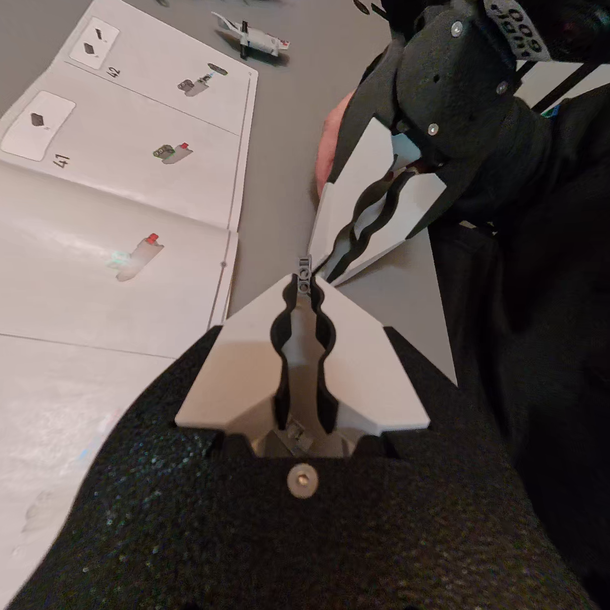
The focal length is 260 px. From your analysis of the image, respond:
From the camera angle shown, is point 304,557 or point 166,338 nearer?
point 304,557

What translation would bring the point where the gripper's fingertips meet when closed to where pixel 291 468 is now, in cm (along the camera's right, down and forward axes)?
(-0.3, 4.8, -10.1)

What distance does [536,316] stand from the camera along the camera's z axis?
0.232m

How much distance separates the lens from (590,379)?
0.200 meters

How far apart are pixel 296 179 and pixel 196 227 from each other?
114mm

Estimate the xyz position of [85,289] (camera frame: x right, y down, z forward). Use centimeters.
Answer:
(-10.3, -0.7, 12.0)

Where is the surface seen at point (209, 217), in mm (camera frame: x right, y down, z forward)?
(-64, -58, 171)

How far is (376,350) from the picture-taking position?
8.6 centimetres

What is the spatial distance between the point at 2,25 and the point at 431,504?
31.9 centimetres

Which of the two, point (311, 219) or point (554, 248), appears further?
point (554, 248)

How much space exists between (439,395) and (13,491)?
157mm

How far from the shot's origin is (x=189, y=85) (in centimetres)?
20.8

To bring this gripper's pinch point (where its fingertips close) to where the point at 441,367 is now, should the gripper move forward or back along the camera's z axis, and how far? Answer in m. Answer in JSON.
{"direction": "forward", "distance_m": 0.072}

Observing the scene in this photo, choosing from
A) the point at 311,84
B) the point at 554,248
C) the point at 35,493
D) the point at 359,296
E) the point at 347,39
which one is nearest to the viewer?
the point at 35,493

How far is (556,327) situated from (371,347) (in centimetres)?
23.6

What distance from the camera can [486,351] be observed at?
25.1cm

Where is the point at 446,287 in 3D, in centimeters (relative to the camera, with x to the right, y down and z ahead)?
(16.2, -2.0, 29.3)

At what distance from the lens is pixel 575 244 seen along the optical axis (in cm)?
22.9

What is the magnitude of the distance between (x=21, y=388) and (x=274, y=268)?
13.8 centimetres

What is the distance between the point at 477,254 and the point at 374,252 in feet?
0.676

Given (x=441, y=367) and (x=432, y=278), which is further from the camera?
(x=432, y=278)

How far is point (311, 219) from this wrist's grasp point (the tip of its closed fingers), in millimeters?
88

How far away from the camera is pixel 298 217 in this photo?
8.35 inches

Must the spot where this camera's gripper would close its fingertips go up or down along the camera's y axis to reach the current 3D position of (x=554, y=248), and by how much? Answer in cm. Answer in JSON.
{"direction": "up", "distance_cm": 3.9}

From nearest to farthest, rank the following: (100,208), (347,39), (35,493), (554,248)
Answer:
1. (35,493)
2. (100,208)
3. (554,248)
4. (347,39)

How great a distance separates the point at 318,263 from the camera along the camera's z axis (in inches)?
7.04

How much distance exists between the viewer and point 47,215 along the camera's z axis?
11.7 centimetres
